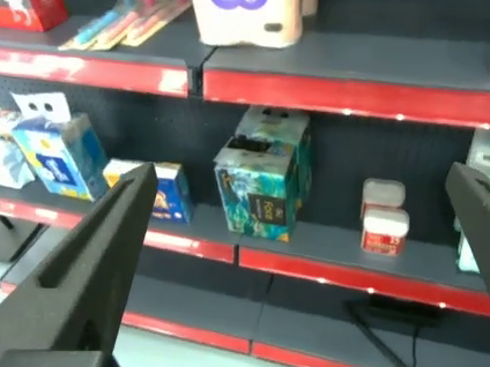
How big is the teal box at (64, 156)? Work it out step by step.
Real span ≈ 18.8 cm
Edge pixels: (46, 119), (85, 199)
Apparent span = sqrt((85 - 46)^2 + (199 - 119)^2) = 89 px
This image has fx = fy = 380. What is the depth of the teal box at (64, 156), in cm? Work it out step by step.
Distance = focal length * real span / apparent span = 380 * 18.8 / 89 = 80.3 cm
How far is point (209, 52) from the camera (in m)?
0.542
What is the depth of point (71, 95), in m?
0.978
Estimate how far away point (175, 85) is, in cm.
52.7
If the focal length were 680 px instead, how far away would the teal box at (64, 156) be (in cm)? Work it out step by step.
Distance = focal length * real span / apparent span = 680 * 18.8 / 89 = 143.6 cm
